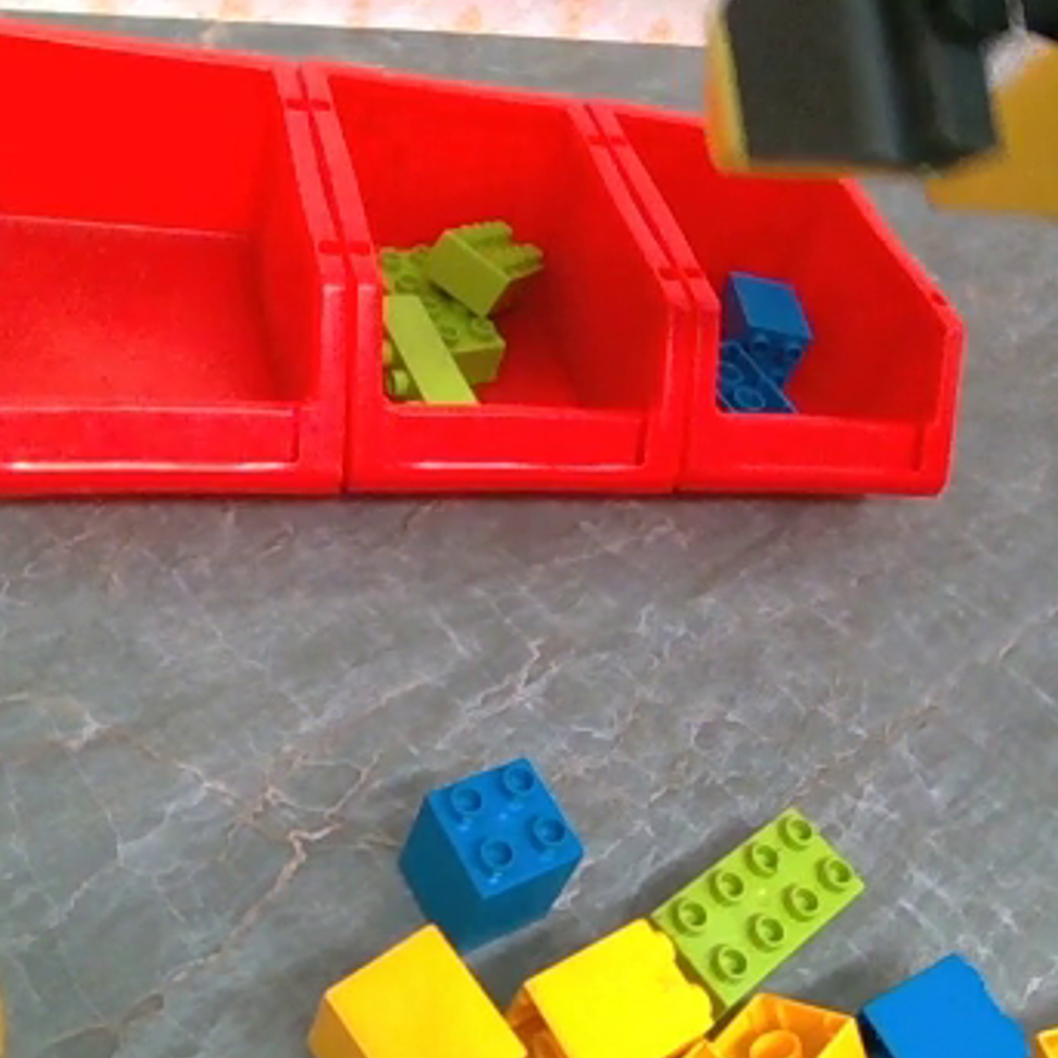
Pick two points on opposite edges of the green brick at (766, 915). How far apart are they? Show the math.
Actual span ~ 3.1 cm
Edges: (720, 861), (796, 950)
Apparent span = sqrt((796 - 720)**2 + (950 - 861)**2) = 117 px
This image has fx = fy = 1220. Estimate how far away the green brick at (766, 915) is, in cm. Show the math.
Depth = focal length * actual span / apparent span = 1220 * 3.1 / 117 = 32.3 cm
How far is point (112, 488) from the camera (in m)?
0.37
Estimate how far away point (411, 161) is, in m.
0.50
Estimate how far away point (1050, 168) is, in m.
0.32
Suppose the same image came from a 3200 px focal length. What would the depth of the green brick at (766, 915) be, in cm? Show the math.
Depth = focal length * actual span / apparent span = 3200 * 3.1 / 117 = 84.8 cm
